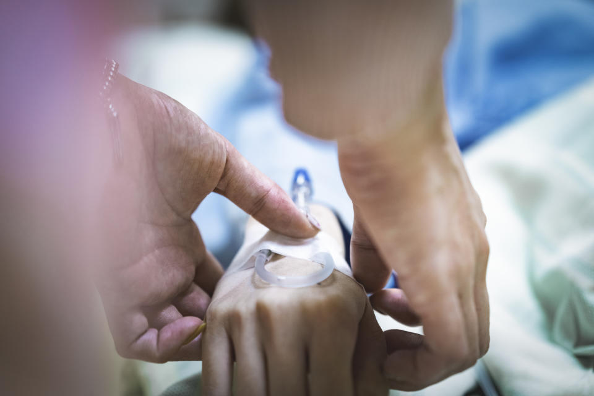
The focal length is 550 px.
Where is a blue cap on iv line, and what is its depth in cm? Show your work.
Pixel: (301, 189)
Endpoints: (300, 167), (303, 211)
Span in pixels = √((303 − 300)² + (211 − 167)²) = 44 px
True span ≈ 3.0 cm
Depth = focal length × true span ÷ span in pixels = 550 × 3.0 ÷ 44 = 37.5 cm
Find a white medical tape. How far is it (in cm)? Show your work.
Pixel: (288, 249)
Endpoints: (242, 247), (343, 257)
Span in pixels = √((343 − 242)² + (257 − 247)²) = 101 px
True span ≈ 5.8 cm
Depth = focal length × true span ÷ span in pixels = 550 × 5.8 ÷ 101 = 31.6 cm
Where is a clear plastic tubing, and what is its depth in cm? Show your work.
Pixel: (294, 279)
Endpoints: (255, 270), (331, 271)
Span in pixels = √((331 − 255)² + (271 − 270)²) = 76 px
True span ≈ 3.7 cm
Depth = focal length × true span ÷ span in pixels = 550 × 3.7 ÷ 76 = 26.8 cm
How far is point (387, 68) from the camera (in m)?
0.20
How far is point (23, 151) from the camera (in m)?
0.21
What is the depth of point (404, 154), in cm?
21.8
